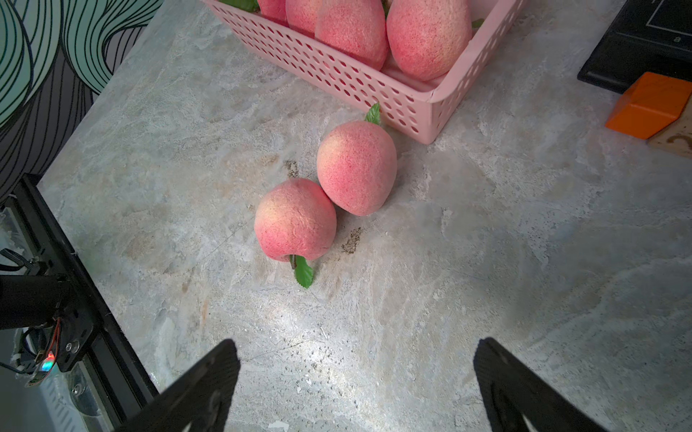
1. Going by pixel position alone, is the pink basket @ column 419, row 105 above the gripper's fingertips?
Yes.
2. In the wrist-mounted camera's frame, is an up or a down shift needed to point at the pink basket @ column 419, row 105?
Up.
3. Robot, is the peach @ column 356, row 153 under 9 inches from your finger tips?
Yes.
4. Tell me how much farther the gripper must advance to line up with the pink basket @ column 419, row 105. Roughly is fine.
Approx. 6 inches.
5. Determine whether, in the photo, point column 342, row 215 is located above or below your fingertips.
Above.
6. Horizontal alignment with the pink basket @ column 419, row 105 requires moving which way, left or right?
Right.
